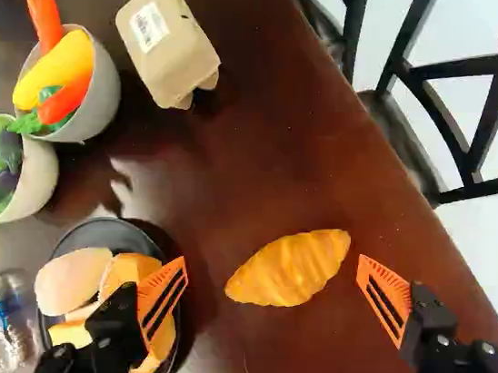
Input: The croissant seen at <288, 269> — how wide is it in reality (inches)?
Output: Roughly 2.6 in.
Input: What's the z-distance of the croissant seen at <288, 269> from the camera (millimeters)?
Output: Roughly 209 mm.
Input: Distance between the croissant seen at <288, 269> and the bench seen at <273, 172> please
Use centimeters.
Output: Roughly 12.1 cm.
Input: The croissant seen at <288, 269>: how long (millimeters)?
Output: Roughly 124 mm.
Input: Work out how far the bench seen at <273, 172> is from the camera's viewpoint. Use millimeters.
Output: Roughly 270 mm.
